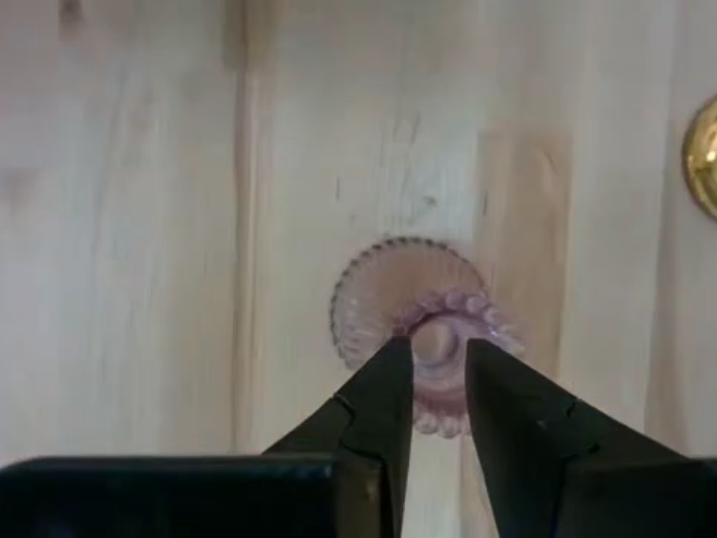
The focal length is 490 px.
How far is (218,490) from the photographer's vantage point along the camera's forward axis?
0.120ft

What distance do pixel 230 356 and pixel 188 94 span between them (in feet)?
0.355

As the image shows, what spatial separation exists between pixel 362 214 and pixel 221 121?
68 mm

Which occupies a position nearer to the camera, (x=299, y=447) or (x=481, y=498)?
(x=299, y=447)

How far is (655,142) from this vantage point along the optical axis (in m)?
0.206

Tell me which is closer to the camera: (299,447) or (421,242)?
(299,447)

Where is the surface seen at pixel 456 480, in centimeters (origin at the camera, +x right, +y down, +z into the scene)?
(4.3, 9.3, 21.0)

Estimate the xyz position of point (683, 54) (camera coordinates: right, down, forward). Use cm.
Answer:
(14.5, -9.6, 20.4)

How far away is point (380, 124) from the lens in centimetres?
20.4

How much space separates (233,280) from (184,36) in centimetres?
10.0

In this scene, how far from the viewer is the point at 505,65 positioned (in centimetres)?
20.4

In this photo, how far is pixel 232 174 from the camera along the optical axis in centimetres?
20.4

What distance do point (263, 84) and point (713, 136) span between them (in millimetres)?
196

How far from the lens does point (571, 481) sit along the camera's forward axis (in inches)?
2.17

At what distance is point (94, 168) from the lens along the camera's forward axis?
203 mm

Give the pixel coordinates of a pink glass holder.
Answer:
[423,332]

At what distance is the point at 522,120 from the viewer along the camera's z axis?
205 mm

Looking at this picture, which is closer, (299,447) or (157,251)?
(299,447)
